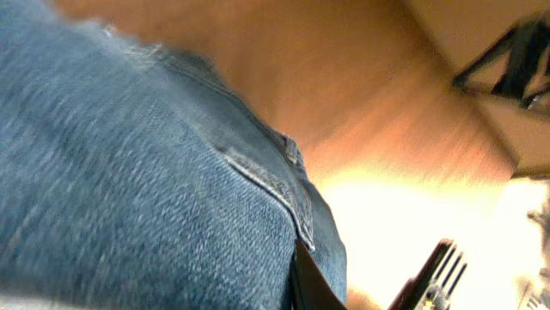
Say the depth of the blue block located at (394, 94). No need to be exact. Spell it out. Not in frame.
Is the point at (534, 259) less than 100 centimetres away from where the picture was taken? No.
the point at (404, 18) vs the blurred wooden table located at (369, 102), which is further away The point at (404, 18).
distance camera the point at (437, 136)
No need to be exact. Spell it out. Sixty-two centimetres.
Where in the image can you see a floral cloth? Not visible.
